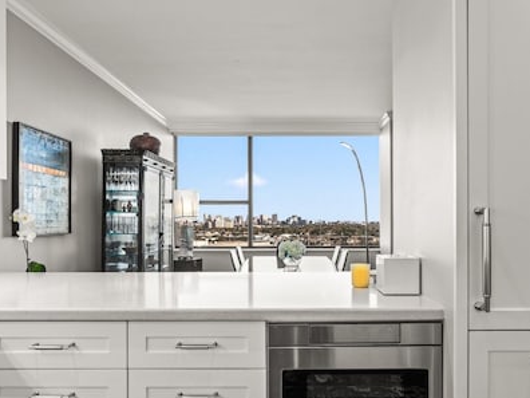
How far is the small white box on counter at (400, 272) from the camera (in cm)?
201.8
